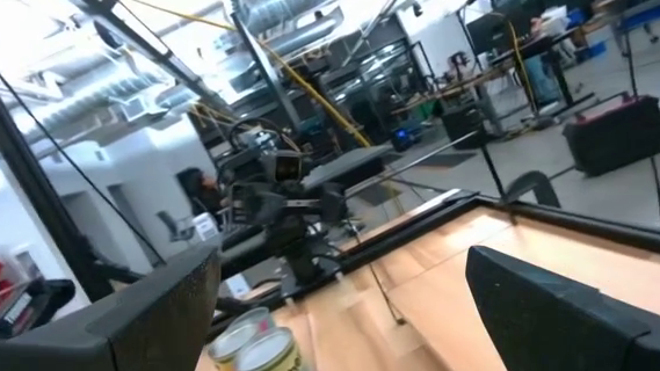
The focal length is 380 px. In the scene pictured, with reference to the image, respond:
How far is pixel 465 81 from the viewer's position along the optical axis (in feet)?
13.771

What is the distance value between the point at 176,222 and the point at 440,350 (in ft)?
14.698

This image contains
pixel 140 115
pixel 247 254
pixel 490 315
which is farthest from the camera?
pixel 140 115

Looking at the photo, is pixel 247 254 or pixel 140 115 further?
pixel 140 115

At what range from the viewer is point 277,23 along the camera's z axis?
453.1cm

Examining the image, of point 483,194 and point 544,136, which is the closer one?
point 483,194

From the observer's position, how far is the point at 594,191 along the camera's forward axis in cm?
227.8

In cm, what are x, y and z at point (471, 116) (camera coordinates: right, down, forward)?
(158.0, -77.1, 429.1)

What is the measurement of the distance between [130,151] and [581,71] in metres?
5.362

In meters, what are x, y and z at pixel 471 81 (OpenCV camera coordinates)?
(1.529, -1.124, 4.157)

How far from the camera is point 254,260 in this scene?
3.466ft

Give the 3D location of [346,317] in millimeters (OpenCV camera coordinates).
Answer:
(24, 201, 570)

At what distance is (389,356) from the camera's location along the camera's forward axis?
436 millimetres

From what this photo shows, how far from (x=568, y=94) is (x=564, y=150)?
3.309 ft

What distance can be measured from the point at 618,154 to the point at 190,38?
4.053m

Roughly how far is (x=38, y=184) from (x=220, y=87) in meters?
4.237

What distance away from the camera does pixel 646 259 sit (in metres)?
0.401

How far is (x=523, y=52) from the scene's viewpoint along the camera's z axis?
12.160 feet

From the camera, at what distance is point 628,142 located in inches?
94.29

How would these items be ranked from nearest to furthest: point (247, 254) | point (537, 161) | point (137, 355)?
point (137, 355), point (247, 254), point (537, 161)

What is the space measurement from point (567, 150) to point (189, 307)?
3.484 meters

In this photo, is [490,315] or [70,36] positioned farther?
[70,36]

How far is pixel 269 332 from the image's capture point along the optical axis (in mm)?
405
